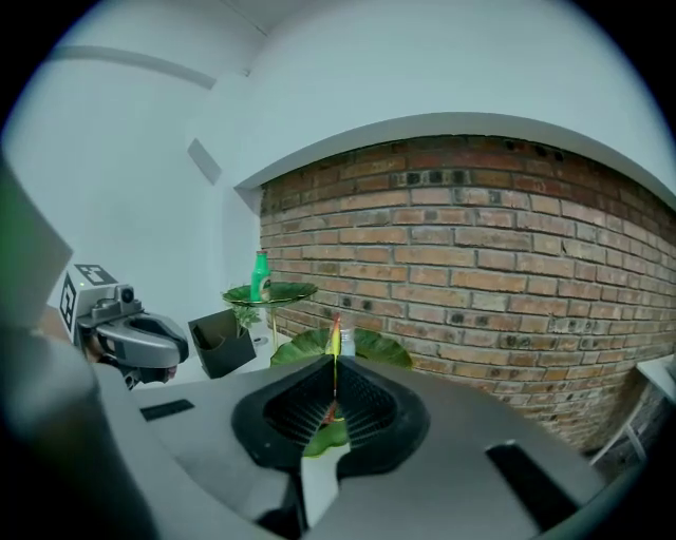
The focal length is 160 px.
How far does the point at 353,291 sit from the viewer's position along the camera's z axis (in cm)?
56.3

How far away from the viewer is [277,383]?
0.219ft

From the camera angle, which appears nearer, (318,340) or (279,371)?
(279,371)

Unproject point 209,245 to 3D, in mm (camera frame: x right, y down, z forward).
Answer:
(-645, -149, 666)

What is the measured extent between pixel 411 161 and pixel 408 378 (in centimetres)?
55.9

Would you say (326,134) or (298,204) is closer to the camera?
(326,134)

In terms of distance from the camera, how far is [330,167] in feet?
1.788

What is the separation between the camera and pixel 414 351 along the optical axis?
1.559 ft

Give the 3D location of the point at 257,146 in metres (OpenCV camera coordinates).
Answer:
(-0.337, -0.533, 0.513)

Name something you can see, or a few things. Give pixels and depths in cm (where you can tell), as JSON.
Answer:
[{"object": "thin red-and-yellow packet", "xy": [334, 341]}, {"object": "leaf container", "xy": [363, 345], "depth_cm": 27.7}]

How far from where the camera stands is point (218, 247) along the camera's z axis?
2.127ft

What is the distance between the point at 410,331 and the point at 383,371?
460 millimetres

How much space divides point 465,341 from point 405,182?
52.1 cm

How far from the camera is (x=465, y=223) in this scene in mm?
366

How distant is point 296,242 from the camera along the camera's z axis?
668mm

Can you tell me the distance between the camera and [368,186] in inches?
19.28

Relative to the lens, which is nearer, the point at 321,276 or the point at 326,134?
the point at 326,134

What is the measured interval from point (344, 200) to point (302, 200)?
20.0 centimetres
